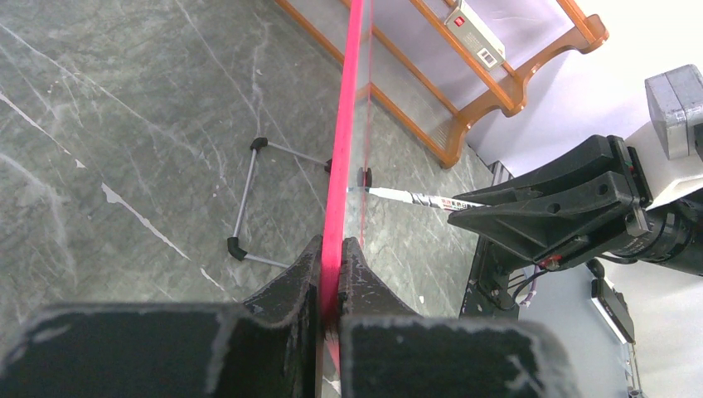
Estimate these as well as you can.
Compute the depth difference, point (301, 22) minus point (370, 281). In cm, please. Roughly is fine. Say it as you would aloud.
Forty-eight centimetres.
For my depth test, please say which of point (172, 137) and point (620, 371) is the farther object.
Point (620, 371).
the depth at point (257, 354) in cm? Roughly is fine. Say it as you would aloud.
Four centimetres.
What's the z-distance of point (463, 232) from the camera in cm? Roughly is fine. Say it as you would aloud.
Sixty-three centimetres.
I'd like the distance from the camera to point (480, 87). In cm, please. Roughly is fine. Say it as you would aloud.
Sixty-eight centimetres.
